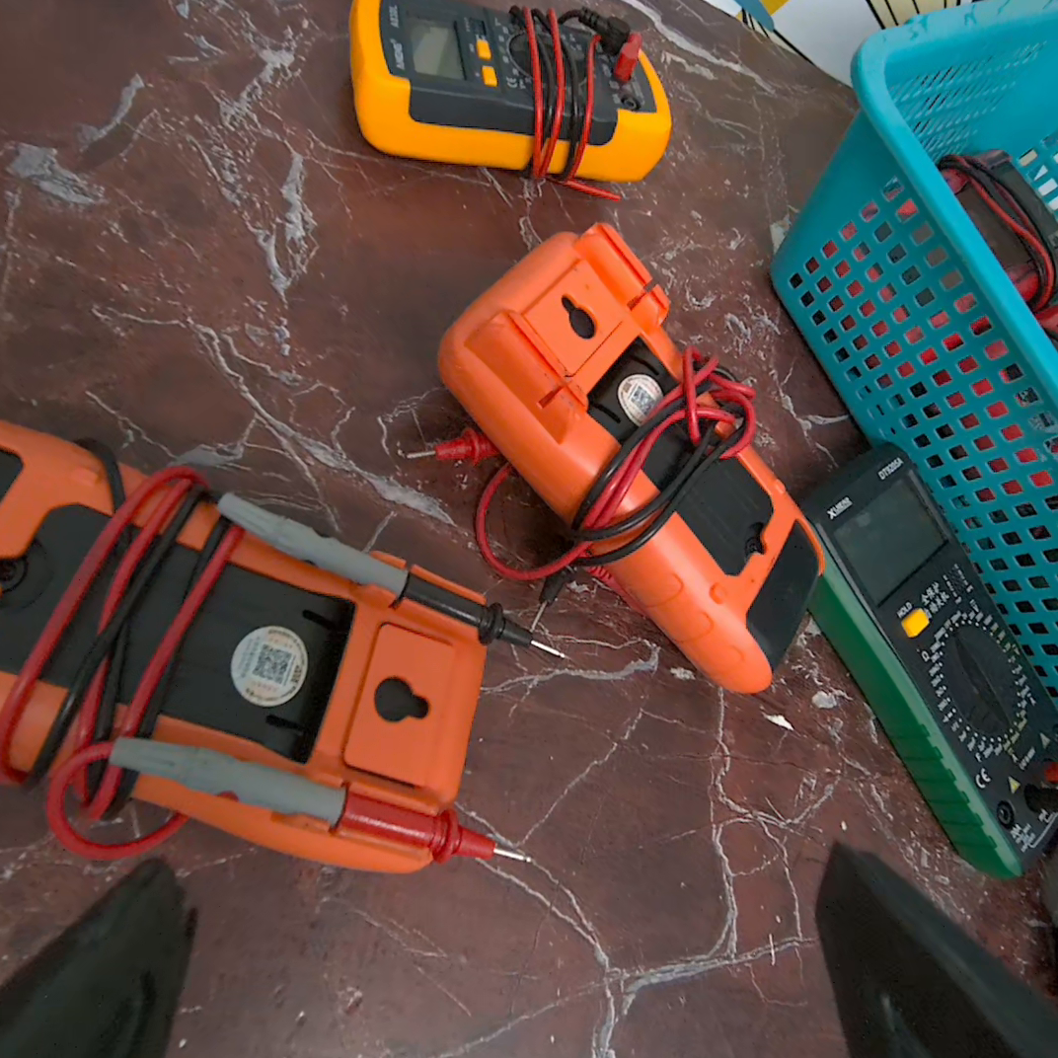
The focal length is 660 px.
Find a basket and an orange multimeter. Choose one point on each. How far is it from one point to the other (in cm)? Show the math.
Basket: at (1023, 75), depth ≈ 37.2 cm
Orange multimeter: at (563, 363), depth ≈ 22.6 cm
Gap across the image ≈ 32.5 cm
Depth gap = 37.2 − 22.6 = 14.6 cm
Distance = √(gap across the image² + depth gap²) = √(32.5² + 14.6²) = 35.6 cm
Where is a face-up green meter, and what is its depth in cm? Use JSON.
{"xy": [905, 614], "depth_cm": 29.0}
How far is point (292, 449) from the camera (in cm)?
24.4
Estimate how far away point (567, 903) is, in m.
0.231
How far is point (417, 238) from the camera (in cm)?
29.1
